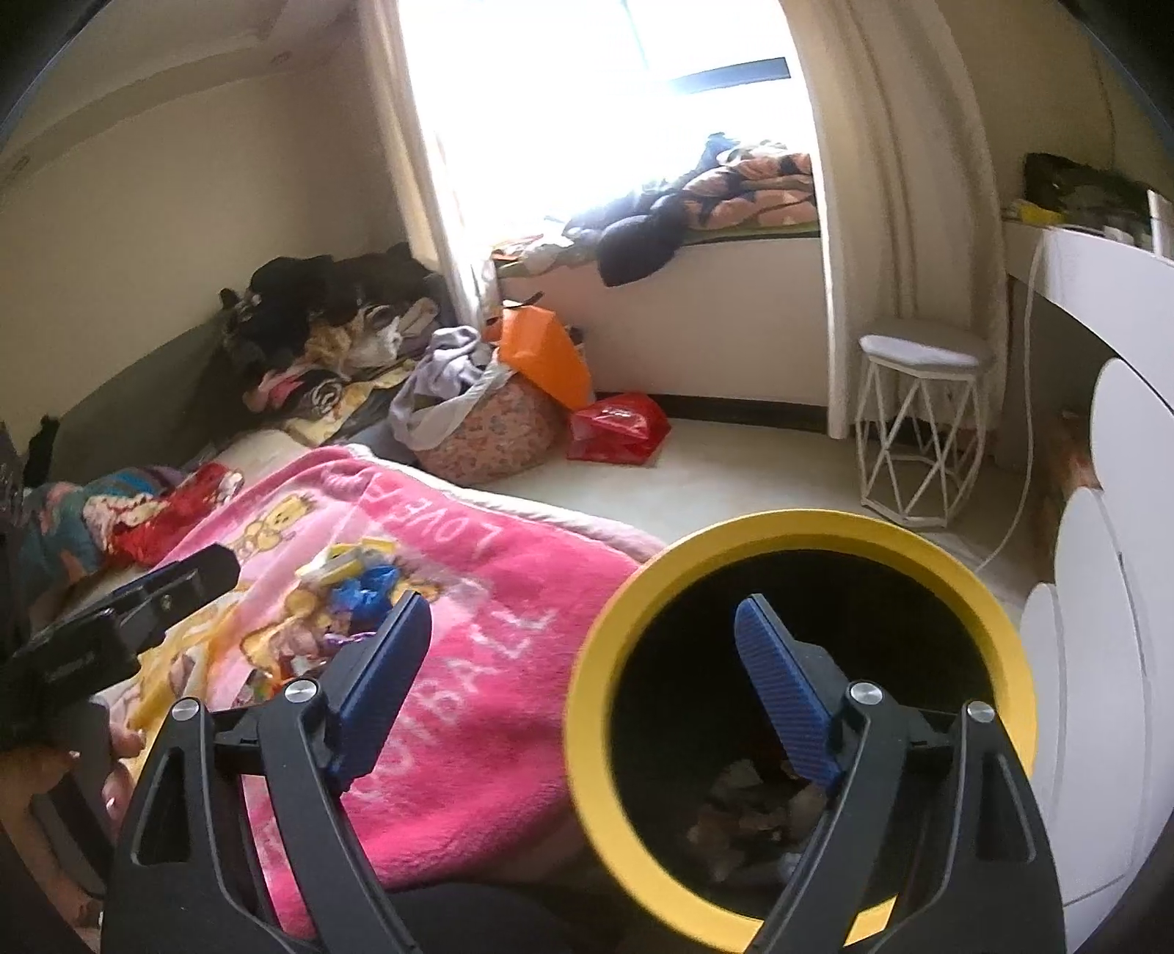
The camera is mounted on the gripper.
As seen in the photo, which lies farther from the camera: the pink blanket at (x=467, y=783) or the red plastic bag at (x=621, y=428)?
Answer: red plastic bag
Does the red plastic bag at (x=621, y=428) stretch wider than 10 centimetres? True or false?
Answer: true
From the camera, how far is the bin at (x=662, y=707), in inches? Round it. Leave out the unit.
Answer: 10
